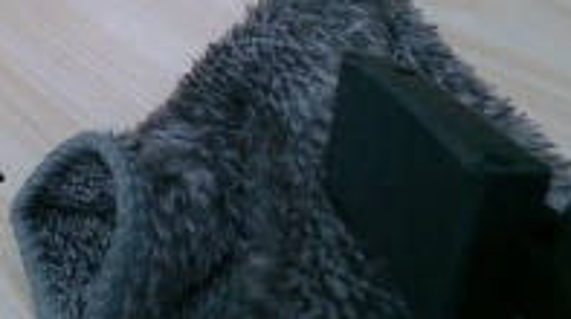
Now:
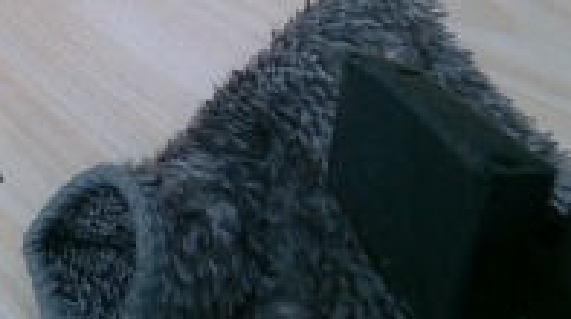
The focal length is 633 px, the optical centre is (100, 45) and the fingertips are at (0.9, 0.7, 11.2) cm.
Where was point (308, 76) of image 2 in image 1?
[279, 45]
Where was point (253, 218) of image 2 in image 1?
[230, 186]
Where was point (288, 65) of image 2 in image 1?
[260, 35]
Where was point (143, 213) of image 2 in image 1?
[123, 174]
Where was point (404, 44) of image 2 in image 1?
[370, 16]
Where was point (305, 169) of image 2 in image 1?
[276, 131]
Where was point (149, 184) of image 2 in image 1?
[129, 148]
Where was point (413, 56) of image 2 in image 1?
[379, 28]
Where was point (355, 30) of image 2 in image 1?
[323, 3]
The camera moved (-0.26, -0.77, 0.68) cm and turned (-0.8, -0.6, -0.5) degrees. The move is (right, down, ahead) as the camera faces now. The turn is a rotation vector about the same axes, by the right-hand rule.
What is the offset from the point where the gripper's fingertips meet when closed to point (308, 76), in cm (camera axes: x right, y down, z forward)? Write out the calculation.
In image 1: (279, 45)
Lens distortion: small
Without the rotation = (279, 45) rotated by (0.8, 0.6, 0.5) degrees = (286, 38)
Parallax in y = 38 − 76 = -38 px
Pixels from centre = 38 − 45 = -7 px
Depth = (focal length × move down − pixels from centre × move ahead) ÷ parallax = (633 × (-0.77) − (-7) × 0.68) ÷ (-38) = (-487.41 − (-4.76)) ÷ (-38) = -482.65 ÷ (-38) = 12.7 cm
Right of the camera = (x − centre x) × depth ÷ focal length = (308 − 100) × 12.7 ÷ 633 = 4.2 cm
Down from the camera = (y − centre y) × depth ÷ focal length = (76 − 45) × 12.7 ÷ 633 = 0.6 cm
From the fingertips = (right, down, depth) − fingertips = (4.2, 0.6, 12.7) − (0.9, 0.7, 11.2) = (3.3, -0.1, 1.5) cm
Between the fingers? maybe
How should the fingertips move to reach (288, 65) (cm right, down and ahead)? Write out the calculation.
In image 1: (260, 35)
Lens distortion: small
Without the rotation = (260, 35) rotated by (0.8, 0.6, 0.5) degrees = (267, 28)
Parallax in y = 28 − 65 = -37 px
Pixels from centre = 28 − 45 = -17 px
Depth = (focal length × move down − pixels from centre × move ahead) ÷ parallax = (633 × (-0.77) − (-17) × 0.68) ÷ (-37) = (-487.41 − (-11.56)) ÷ (-37) = -475.85 ÷ (-37) = 12.9 cm
Right of the camera = (x − centre x) × depth ÷ focal length = (288 − 100) × 12.9 ÷ 633 = 3.8 cm
Down from the camera = (y − centre y) × depth ÷ focal length = (65 − 45) × 12.9 ÷ 633 = 0.4 cm
From the fingertips = (right, down, depth) − fingertips = (3.8, 0.4, 12.9) − (0.9, 0.7, 11.2) = (2.9, -0.3, 1.7) cm
Between the fingers? no
